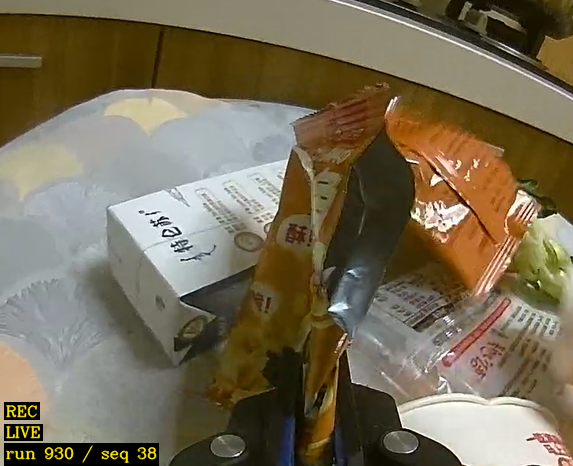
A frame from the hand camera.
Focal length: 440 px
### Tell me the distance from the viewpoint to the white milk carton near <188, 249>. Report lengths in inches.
6.0 inches

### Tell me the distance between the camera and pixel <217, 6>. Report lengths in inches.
12.7 inches

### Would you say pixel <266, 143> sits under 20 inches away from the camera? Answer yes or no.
Yes

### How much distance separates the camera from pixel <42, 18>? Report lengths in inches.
11.9 inches

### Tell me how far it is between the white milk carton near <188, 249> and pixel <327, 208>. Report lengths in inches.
3.0 inches

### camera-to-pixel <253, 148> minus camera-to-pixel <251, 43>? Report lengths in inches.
-2.5 inches

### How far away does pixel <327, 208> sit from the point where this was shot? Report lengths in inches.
3.5 inches

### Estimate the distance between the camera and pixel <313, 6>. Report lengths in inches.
13.1 inches

